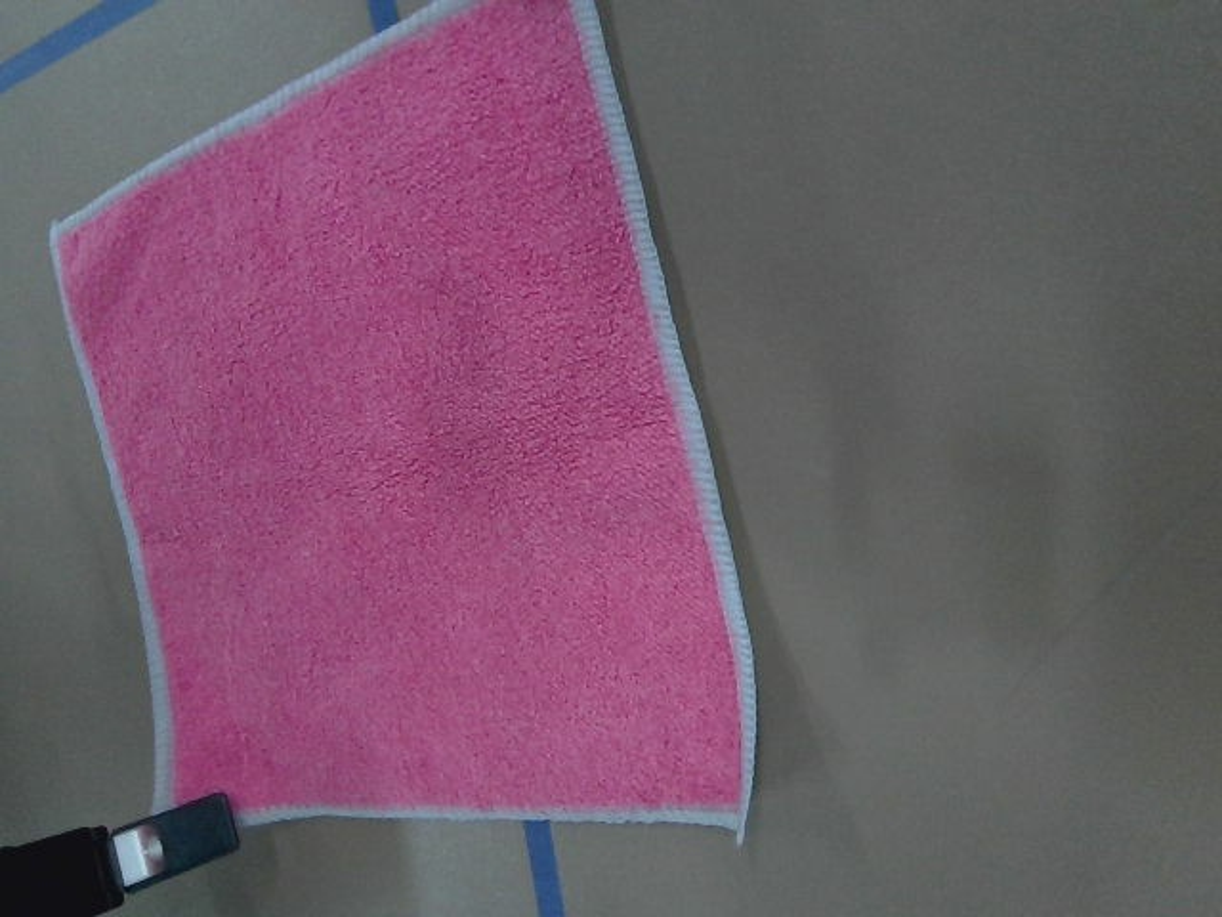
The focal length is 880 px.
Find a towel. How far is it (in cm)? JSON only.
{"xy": [371, 329], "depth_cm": 27.9}
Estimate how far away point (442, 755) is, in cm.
29.2
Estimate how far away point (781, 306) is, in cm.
22.3
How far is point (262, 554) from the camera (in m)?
0.32
